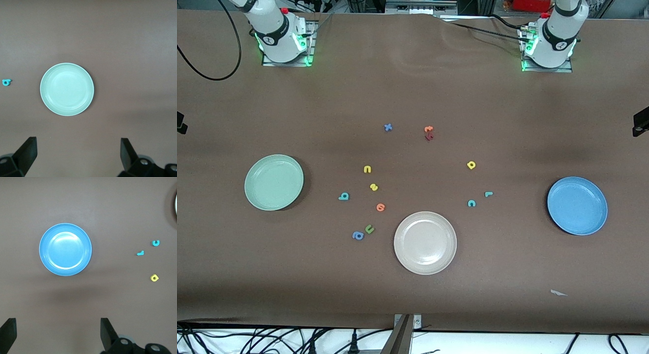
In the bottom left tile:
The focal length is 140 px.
How close are the fingertips to the blue plate @ (65, 254), distance-wise in centimetres? Format: JSON
Answer: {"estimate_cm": 40.6}
